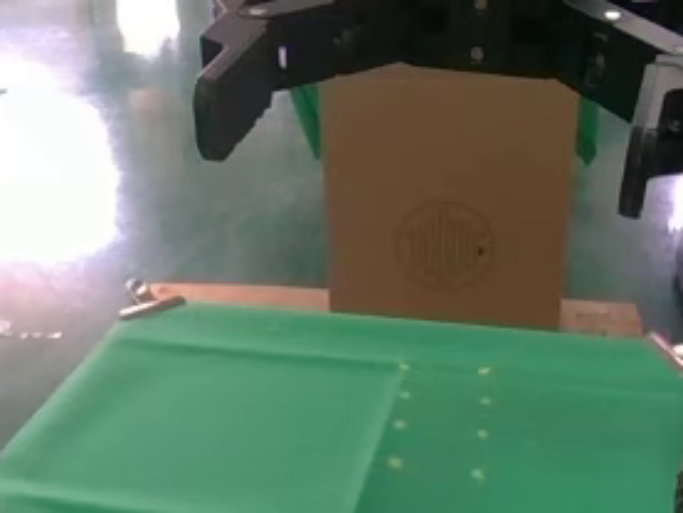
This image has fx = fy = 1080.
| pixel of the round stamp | (445,245) |
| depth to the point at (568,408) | 918 millimetres |
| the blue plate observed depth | blue plate not visible |
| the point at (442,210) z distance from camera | 1462 millimetres |
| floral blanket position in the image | not in this picture |
